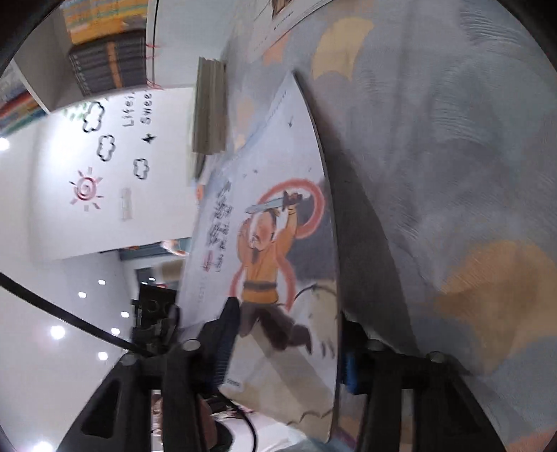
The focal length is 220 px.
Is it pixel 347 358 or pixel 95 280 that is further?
pixel 95 280

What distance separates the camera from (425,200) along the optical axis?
67 millimetres

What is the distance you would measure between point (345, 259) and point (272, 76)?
0.170 metres

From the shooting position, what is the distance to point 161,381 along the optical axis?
58 millimetres

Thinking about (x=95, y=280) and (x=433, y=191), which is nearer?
(x=433, y=191)

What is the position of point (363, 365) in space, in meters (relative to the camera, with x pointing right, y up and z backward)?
(0.032, -0.051, -0.065)

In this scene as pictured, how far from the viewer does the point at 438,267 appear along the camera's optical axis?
0.063 meters

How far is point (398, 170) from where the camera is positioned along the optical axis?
0.077 metres

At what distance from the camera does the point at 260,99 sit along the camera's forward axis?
0.195 metres

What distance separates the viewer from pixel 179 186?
60.11 inches

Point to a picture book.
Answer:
[276,244]

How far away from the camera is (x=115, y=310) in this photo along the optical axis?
2.669 m

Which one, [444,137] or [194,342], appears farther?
[194,342]

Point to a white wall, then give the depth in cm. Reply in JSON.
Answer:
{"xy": [98, 172], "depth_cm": 124.9}

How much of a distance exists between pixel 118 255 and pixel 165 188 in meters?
2.296

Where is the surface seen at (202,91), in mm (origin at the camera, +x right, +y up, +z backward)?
(-132, 241, -316)

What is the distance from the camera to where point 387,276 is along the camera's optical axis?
0.086m

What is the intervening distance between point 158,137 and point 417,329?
1.858 meters
